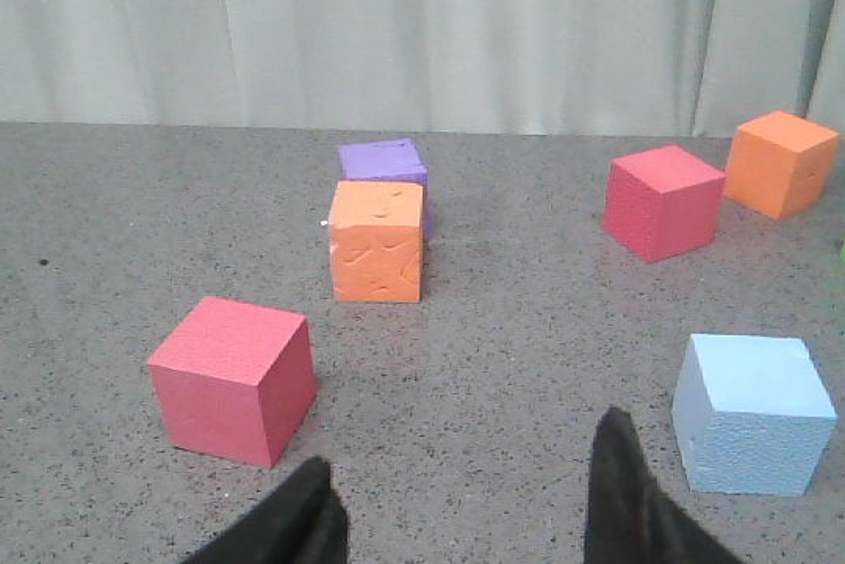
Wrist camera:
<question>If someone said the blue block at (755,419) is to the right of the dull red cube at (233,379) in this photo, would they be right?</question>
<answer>yes</answer>
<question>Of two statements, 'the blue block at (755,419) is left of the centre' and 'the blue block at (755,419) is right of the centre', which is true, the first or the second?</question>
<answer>the second</answer>
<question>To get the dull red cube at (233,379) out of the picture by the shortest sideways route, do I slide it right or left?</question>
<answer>left</answer>
